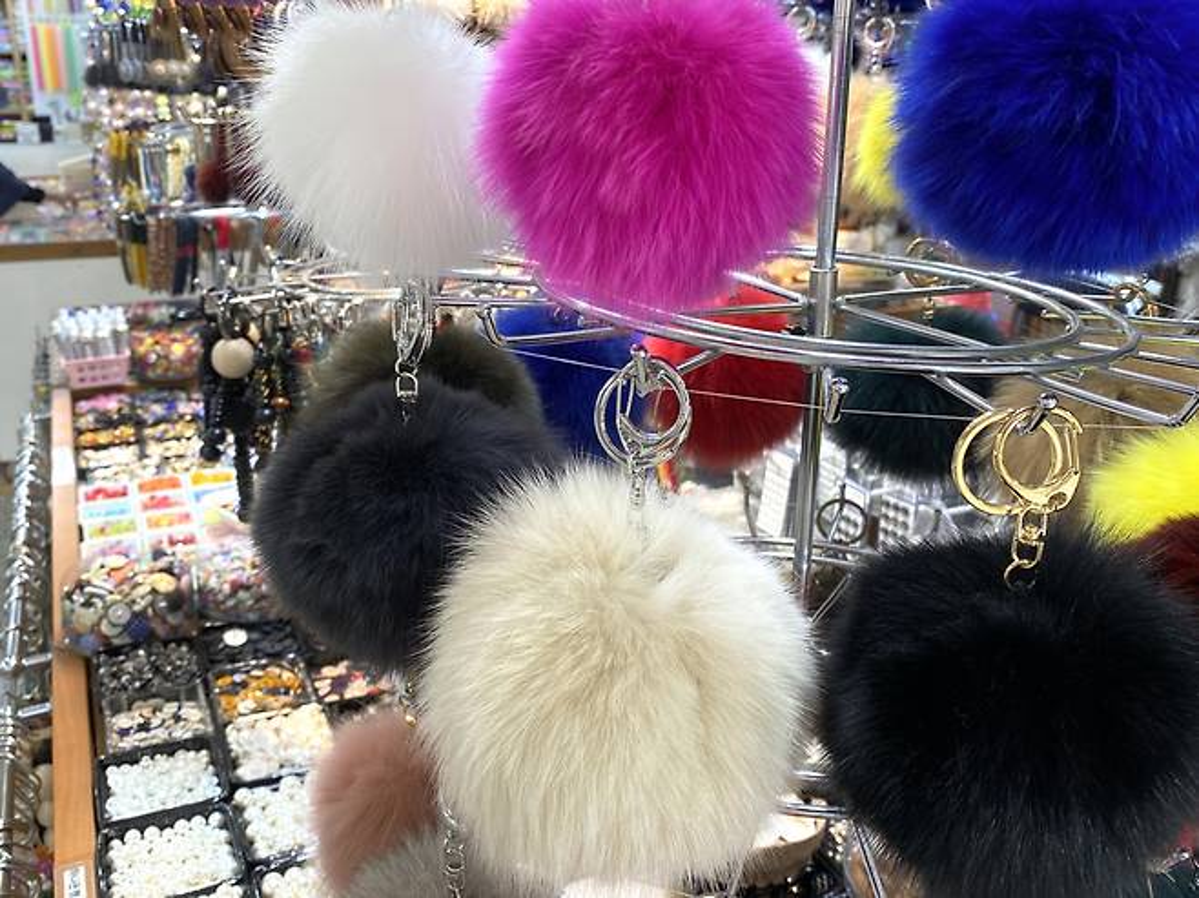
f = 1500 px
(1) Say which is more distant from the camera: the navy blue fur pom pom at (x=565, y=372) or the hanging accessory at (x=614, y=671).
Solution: the navy blue fur pom pom
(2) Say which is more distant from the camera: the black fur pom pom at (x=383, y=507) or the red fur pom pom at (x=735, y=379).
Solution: the red fur pom pom
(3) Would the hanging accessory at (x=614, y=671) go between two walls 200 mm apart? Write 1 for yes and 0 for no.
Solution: 1
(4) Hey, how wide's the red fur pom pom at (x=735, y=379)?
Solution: 101 mm
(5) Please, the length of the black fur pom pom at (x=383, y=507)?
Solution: 119 mm
